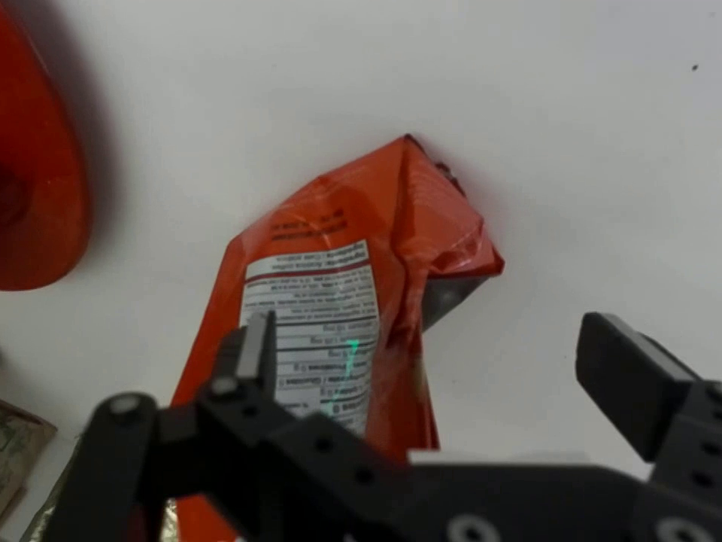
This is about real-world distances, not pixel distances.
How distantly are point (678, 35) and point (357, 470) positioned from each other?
0.530 ft

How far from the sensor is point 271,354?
5.32 inches

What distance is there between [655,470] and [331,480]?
0.05m

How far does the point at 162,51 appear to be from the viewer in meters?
0.21

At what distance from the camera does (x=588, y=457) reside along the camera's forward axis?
0.32 m

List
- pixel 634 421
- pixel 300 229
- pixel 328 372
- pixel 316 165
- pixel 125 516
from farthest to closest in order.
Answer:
pixel 316 165
pixel 300 229
pixel 328 372
pixel 634 421
pixel 125 516

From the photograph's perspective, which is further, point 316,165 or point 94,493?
point 316,165

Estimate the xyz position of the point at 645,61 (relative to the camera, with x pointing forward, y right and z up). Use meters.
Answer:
(0.177, 0.087, 0.065)

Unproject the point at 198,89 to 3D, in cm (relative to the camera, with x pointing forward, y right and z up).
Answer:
(22.0, -6.6, 7.4)

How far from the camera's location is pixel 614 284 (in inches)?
9.26

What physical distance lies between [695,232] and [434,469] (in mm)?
167

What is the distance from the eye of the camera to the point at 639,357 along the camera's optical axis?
5.43 inches

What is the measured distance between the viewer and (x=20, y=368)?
0.45m

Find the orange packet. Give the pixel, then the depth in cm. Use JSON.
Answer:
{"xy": [327, 289], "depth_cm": 18.9}

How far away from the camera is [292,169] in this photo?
23.6 cm

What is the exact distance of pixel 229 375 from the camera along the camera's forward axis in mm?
121

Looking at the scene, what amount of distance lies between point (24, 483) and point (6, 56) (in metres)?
0.45
